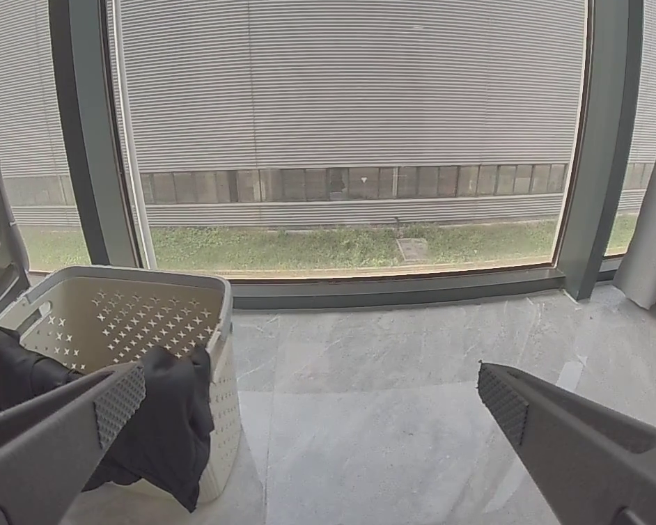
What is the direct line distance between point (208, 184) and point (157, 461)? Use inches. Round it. 30 in
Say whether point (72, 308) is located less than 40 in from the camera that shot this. yep
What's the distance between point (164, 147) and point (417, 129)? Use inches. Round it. 28 in
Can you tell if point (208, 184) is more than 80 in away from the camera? nope
